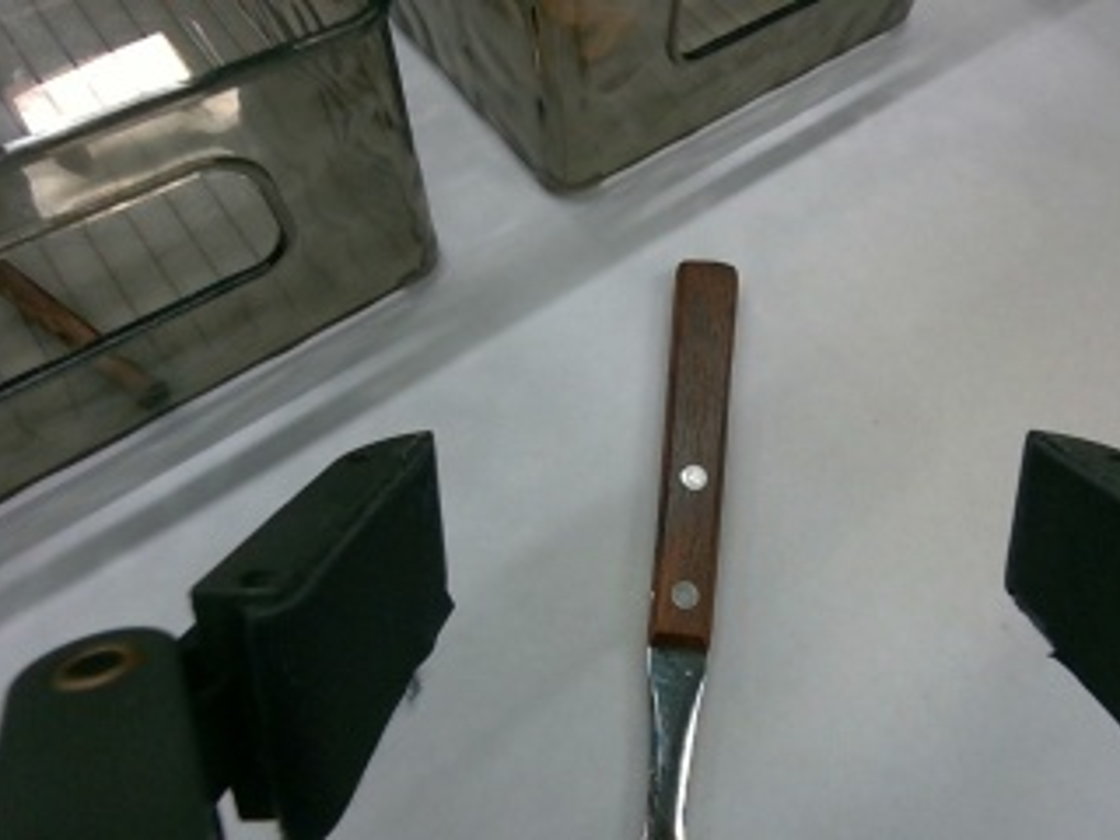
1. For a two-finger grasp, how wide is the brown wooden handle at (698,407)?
About 1.4 centimeters.
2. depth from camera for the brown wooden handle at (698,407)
About 18.0 centimeters.
